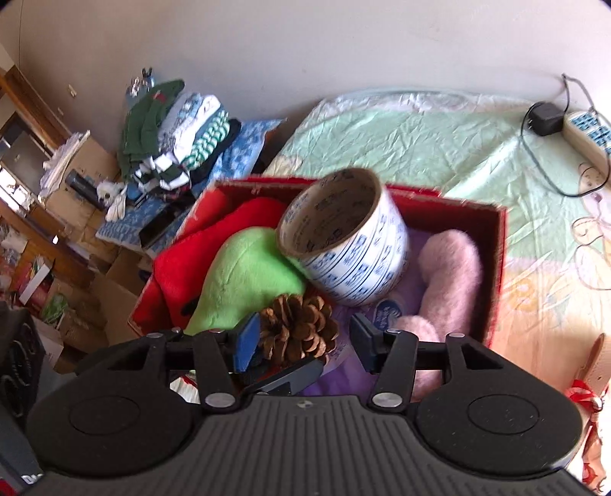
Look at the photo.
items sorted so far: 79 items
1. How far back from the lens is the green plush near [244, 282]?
187mm
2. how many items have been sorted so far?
79 items
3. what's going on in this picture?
a black gripper is in front of a red box holding a pine cone, a blue and white patterned cup and some soft items, with clothes and cardboard boxes in the background.
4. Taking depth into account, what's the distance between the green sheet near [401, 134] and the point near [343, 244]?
355mm
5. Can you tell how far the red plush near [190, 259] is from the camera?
237mm
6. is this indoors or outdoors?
indoors, in a cluttered room
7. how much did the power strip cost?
can't tell from the photo
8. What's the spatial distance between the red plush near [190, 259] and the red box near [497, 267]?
235mm
